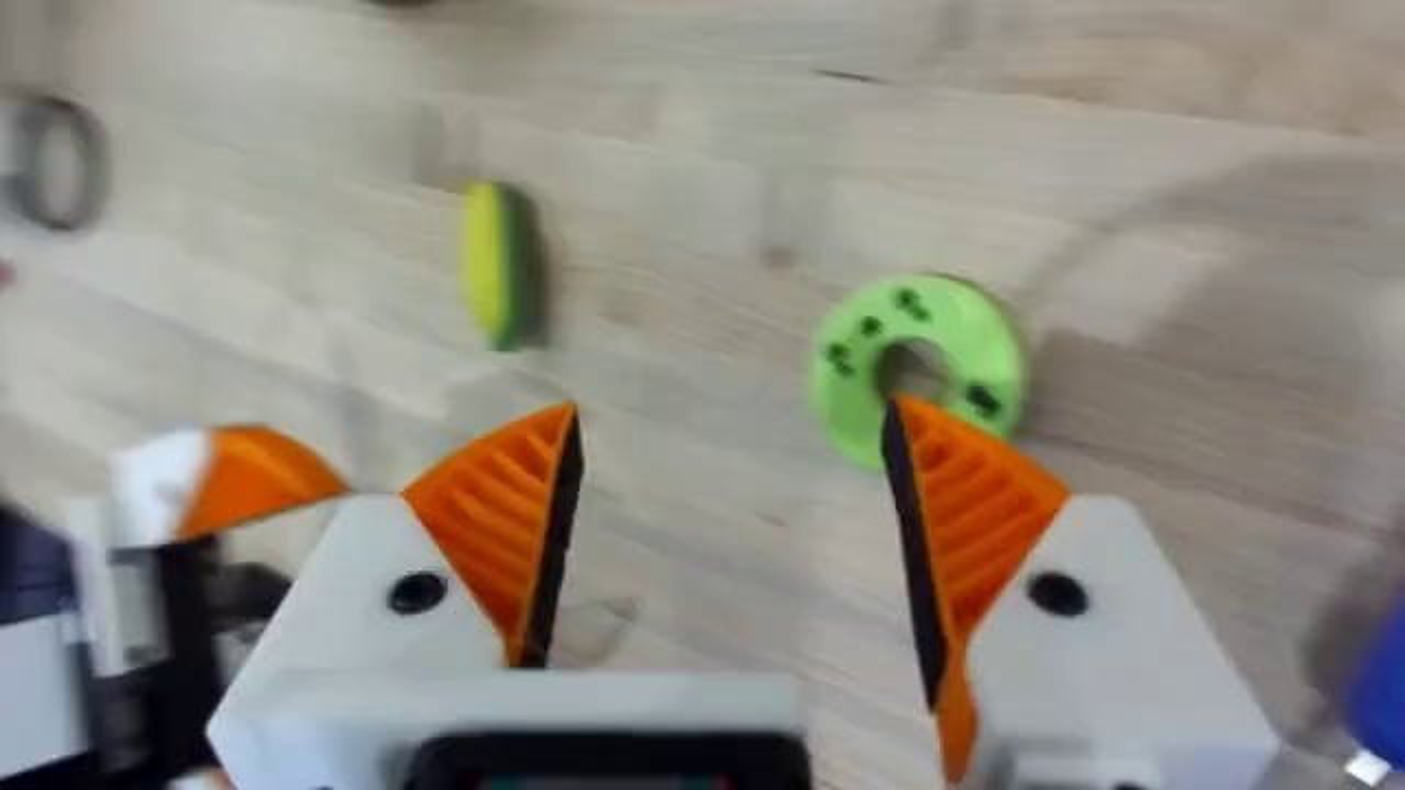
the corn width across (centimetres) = 4.1
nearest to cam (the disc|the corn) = disc
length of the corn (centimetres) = 8.8
